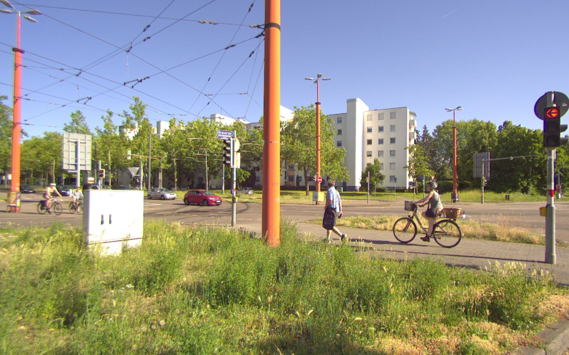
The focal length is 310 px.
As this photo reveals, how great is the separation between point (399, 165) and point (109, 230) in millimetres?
69479

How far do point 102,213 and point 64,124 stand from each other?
199ft

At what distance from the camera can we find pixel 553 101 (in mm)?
6603

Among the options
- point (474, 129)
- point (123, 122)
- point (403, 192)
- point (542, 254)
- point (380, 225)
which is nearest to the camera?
point (542, 254)

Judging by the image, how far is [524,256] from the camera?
22.3 ft

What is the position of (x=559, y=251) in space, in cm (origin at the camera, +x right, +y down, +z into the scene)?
(666, 173, 742)

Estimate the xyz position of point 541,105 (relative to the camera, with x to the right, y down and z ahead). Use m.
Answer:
(5.63, -1.53, 6.79)

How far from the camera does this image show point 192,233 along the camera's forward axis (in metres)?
7.82

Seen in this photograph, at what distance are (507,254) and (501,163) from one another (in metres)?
60.7

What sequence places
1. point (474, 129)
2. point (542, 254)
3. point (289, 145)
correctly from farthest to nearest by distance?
point (474, 129)
point (289, 145)
point (542, 254)

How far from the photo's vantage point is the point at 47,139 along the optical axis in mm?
61006

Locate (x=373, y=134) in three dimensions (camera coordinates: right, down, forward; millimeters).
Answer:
(20727, -9573, 72576)

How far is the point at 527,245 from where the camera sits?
814 cm

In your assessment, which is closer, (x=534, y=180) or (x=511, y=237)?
(x=511, y=237)

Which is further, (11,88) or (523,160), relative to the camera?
(523,160)

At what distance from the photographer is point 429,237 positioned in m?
8.32

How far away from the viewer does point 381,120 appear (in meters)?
71.7

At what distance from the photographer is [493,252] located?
7.19 m

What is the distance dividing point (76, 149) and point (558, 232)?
35.2 metres

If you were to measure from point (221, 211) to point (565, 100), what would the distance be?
17.2m

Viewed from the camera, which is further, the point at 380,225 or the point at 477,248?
the point at 380,225

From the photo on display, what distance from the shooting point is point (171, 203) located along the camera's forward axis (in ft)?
95.1

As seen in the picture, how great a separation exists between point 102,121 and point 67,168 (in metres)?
24.4
